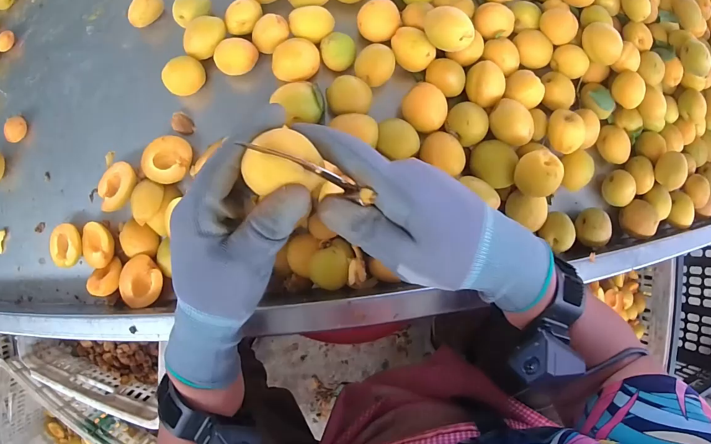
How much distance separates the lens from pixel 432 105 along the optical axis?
1.147 feet

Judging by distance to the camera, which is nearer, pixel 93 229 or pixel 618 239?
pixel 93 229

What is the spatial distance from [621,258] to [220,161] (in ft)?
1.311

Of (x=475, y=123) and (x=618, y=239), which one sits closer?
(x=475, y=123)

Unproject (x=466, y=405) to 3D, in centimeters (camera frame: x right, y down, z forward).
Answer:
(12.0, 20.2, 37.2)

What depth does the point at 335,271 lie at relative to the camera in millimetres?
332

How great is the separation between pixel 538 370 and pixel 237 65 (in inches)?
14.34

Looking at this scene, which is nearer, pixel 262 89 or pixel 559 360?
pixel 559 360

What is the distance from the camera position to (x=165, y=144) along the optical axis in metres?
0.341

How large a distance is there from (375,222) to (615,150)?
1.119 feet

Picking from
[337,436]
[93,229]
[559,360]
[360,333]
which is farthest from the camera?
[360,333]

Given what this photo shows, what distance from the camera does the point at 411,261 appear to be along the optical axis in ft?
0.694

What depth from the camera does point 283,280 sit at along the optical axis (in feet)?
1.210

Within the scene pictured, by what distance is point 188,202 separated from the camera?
0.206 meters

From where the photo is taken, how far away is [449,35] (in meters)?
0.320

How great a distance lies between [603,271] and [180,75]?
48.2 centimetres

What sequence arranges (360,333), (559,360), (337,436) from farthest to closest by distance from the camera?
1. (360,333)
2. (337,436)
3. (559,360)

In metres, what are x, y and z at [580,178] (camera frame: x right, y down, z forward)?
(0.244, -0.046, 0.361)

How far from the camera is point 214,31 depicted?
0.338m

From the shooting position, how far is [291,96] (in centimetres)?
33.6

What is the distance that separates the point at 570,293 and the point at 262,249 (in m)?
0.202

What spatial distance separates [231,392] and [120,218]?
0.766 feet

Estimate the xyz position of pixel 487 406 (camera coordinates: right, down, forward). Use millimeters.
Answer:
(141, 202, 363)
